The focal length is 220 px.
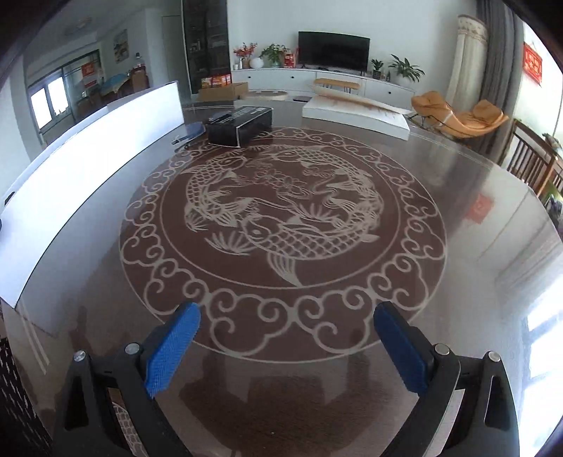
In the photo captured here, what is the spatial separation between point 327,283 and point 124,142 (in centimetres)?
38.2

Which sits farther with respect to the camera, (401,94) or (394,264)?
(401,94)

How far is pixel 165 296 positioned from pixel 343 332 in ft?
0.423

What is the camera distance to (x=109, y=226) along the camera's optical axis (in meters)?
0.189

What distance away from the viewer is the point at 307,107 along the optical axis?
0.357 m

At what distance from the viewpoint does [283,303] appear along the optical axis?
5.53 inches

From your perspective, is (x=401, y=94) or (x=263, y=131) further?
(x=401, y=94)

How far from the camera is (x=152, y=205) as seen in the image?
208 millimetres

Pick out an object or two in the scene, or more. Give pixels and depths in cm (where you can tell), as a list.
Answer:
- packet [191, 132]
- carton [239, 126]: 25.7 cm

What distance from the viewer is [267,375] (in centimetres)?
11.0

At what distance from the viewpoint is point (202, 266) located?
15.9 cm

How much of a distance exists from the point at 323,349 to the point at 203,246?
12.1cm

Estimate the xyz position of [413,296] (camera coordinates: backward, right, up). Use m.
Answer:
(-0.139, 0.097, -0.042)

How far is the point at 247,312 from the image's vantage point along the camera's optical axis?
5.36 inches

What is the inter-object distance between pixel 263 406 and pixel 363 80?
9.340ft

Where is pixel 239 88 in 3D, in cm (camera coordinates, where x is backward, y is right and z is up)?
(-229.2, -60.1, 201.4)

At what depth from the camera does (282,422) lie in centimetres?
9.1

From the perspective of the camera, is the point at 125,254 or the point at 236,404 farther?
the point at 125,254
